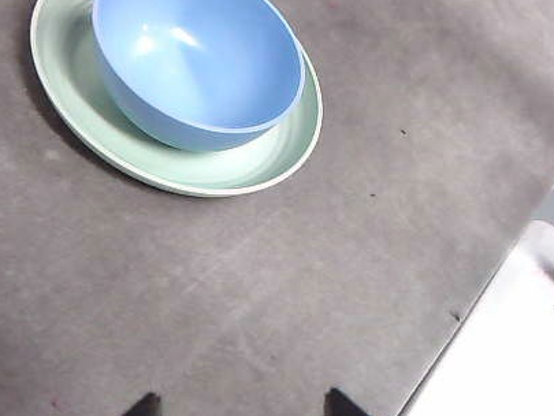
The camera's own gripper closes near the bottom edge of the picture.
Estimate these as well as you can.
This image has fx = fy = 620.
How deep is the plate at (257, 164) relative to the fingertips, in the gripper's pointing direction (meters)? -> About 0.318 m.
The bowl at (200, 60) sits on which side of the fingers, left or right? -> Left.
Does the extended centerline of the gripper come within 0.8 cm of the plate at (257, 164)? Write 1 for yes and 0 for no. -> 0
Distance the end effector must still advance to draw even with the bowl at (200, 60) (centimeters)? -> About 36.4 cm.
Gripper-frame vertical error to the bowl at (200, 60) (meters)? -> Up: 0.049 m.
